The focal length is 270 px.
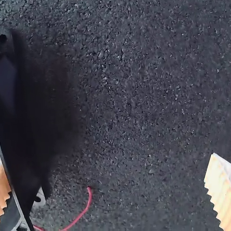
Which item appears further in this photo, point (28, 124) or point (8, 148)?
point (28, 124)

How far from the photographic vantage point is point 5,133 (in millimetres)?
90

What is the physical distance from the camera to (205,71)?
0.358ft

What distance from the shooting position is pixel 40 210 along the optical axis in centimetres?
13.6

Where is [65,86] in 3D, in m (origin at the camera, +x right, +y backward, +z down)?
(-0.022, -0.112, -0.012)

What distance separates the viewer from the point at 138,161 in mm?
124

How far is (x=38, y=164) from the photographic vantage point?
0.125 m

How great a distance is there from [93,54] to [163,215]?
93 millimetres

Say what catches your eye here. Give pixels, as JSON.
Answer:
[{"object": "thin red wire", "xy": [90, 198]}]

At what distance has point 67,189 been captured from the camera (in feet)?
0.427

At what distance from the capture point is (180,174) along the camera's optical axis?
126mm

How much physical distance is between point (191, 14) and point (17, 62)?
0.258ft

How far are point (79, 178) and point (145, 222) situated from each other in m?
0.046

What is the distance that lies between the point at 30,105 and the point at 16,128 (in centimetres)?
1.6

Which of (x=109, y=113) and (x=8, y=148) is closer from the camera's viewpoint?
(x=8, y=148)

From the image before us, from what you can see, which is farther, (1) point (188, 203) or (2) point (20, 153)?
(1) point (188, 203)

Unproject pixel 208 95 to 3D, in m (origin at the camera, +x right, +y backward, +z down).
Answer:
(0.042, -0.113, -0.009)

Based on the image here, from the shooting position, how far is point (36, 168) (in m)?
0.124
